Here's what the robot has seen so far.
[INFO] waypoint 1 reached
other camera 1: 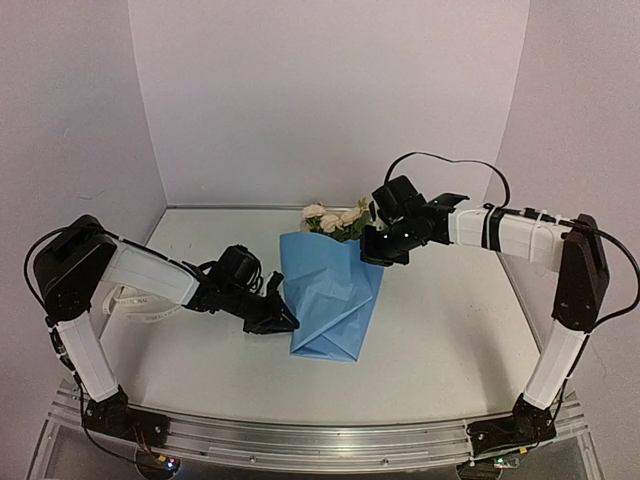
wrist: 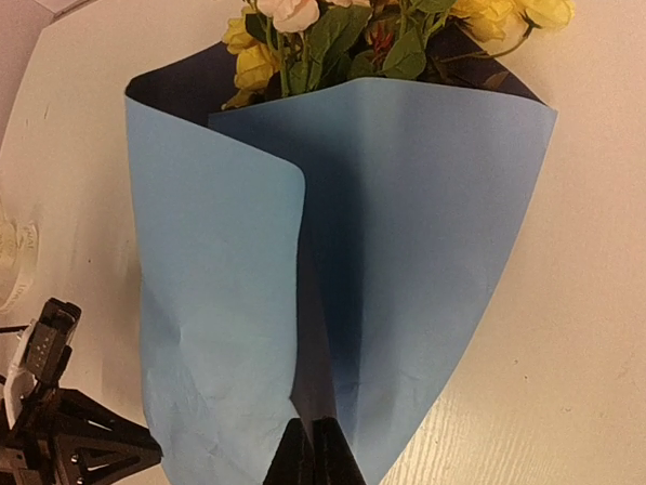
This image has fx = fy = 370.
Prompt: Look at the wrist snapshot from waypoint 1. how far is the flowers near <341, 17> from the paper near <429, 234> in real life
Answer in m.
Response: 0.144 m

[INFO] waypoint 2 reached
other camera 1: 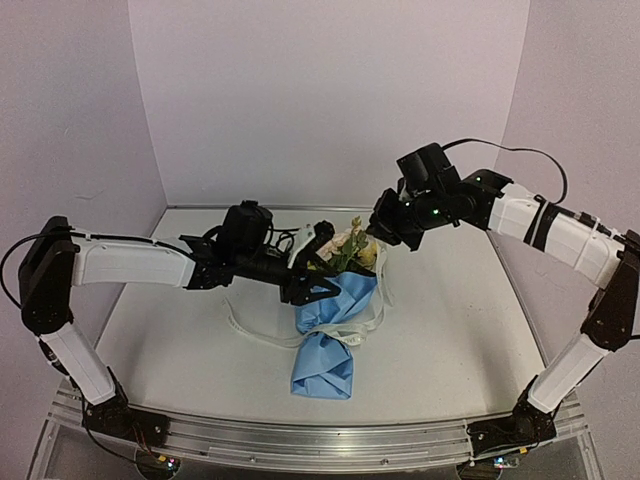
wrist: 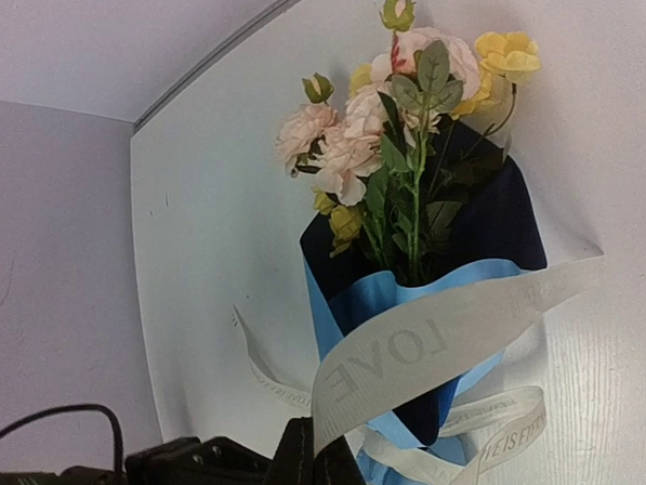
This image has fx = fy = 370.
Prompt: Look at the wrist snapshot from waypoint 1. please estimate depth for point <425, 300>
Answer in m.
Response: 0.213 m

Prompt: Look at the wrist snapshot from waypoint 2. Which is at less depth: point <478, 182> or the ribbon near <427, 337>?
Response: The ribbon near <427, 337>

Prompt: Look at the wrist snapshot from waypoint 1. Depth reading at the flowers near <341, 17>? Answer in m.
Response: 0.205 m

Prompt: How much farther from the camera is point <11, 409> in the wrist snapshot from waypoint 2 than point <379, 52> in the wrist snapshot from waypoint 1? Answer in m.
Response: 0.232 m

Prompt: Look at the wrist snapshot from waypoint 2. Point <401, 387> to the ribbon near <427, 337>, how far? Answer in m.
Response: 0.018 m

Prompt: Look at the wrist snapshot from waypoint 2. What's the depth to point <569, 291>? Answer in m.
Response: 0.251 m

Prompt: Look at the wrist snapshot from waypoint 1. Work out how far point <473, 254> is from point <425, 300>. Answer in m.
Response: 0.040 m

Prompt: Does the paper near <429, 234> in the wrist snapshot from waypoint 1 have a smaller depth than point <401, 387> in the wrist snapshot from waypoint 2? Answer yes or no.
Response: No

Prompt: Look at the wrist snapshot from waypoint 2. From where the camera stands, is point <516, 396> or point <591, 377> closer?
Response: Point <591, 377>

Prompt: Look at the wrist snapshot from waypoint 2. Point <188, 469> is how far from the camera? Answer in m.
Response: 0.163 m

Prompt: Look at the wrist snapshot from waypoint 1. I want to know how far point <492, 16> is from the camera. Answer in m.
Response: 0.218 m

